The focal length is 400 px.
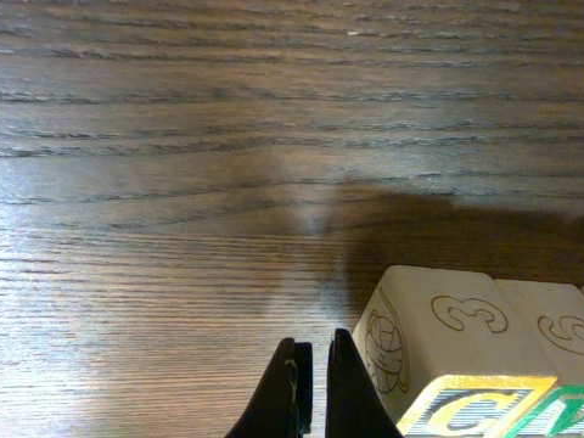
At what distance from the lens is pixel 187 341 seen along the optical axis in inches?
4.19

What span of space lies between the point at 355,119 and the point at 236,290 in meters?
0.050

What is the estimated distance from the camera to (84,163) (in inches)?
2.89

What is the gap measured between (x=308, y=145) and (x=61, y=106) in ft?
0.141

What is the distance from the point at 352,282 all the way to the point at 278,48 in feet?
0.192

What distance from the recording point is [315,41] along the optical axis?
6.4 cm

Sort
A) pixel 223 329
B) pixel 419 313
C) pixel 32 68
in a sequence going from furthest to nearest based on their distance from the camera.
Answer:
pixel 223 329 → pixel 419 313 → pixel 32 68

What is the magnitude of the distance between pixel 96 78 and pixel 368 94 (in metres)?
0.046

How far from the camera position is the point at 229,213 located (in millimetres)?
83

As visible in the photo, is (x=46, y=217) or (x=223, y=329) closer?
(x=46, y=217)

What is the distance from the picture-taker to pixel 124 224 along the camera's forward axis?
0.082 metres

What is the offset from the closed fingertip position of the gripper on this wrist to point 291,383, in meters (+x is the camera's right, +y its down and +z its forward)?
(-0.002, -0.004, -0.023)

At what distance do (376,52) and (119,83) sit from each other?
0.043 m

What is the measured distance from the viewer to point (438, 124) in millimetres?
75

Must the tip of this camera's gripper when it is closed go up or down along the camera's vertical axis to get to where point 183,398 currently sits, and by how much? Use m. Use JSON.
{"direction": "down", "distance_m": 0.022}

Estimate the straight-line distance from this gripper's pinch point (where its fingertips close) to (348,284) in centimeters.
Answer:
2.2

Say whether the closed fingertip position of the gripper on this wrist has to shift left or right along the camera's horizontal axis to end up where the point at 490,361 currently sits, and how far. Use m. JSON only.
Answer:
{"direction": "right", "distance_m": 0.037}

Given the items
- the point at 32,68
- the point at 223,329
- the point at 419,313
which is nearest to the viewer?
the point at 32,68

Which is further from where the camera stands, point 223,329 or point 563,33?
point 223,329

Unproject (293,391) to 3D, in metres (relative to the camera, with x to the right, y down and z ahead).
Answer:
(0.000, 0.032, 0.073)

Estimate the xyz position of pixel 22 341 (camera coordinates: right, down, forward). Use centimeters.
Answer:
(-6.7, 3.1, 10.0)

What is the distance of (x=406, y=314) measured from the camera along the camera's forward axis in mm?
84

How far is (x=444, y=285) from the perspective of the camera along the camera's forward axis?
0.092 metres

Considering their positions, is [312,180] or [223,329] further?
[223,329]

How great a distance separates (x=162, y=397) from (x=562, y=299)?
0.117 m

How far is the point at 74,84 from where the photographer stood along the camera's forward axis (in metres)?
0.065

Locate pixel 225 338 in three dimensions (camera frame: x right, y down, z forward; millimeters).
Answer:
(-18, 32, 107)
